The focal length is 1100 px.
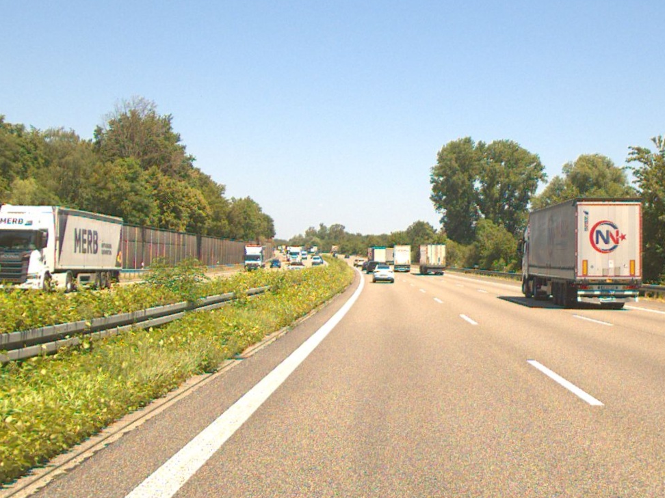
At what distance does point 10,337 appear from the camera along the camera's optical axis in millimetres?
11866

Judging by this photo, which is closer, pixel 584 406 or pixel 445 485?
pixel 445 485

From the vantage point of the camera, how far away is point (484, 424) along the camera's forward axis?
1089 cm

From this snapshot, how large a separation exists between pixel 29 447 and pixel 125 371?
16.3ft

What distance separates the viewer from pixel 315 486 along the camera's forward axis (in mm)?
7830

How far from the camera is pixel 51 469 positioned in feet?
28.6

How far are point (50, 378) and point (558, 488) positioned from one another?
21.0ft

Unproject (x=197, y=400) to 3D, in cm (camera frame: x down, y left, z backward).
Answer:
(167, 155, -1285)

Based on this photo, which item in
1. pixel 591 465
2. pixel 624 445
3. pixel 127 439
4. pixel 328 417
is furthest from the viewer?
pixel 328 417

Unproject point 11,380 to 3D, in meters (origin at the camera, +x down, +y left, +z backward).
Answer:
(1.29, 3.28, -11.60)

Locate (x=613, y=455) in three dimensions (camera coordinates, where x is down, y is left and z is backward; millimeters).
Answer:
(1649, -2349, -9076)

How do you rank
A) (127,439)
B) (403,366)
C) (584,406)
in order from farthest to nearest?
(403,366), (584,406), (127,439)

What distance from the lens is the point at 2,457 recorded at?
7.85 m

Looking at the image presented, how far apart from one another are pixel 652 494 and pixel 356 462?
2449 mm

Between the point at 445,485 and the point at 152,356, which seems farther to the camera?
the point at 152,356

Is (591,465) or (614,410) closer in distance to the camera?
(591,465)

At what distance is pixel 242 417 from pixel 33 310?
10.5 ft

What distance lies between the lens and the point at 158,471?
8.41 meters

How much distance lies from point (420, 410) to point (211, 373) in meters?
5.17

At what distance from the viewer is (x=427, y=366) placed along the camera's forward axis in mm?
17374

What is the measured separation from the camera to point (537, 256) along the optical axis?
52.0 metres

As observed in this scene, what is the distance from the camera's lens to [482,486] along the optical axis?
7624mm

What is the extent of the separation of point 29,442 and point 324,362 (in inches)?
391
